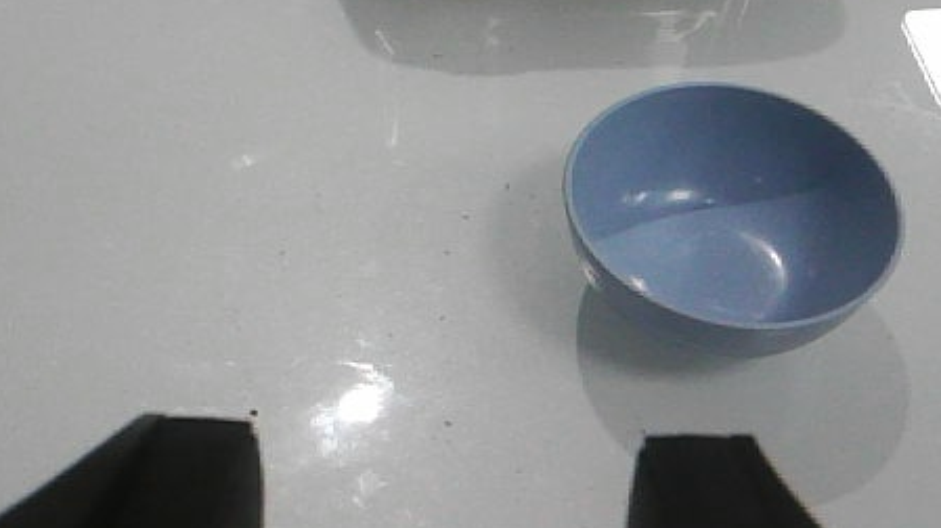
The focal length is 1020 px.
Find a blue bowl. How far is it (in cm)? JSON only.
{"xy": [736, 223], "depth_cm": 47.2}
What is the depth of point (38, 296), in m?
0.450
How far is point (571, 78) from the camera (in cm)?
54.5
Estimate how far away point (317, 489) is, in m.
0.392
